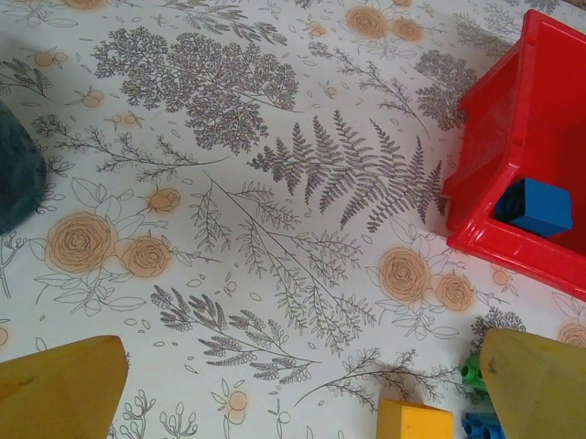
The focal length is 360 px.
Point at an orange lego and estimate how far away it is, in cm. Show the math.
Pixel: (404, 420)
Edge pixels: (378, 418), (452, 418)
Apparent size = 452 - 378 = 74 px
Real size ≈ 4.2 cm
Depth = focal length × real size / apparent size = 360 × 4.2 / 74 = 20.4 cm
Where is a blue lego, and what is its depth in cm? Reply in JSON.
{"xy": [534, 206], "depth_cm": 25.8}
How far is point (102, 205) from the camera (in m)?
0.231
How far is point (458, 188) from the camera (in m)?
0.265
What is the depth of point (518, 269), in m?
0.244
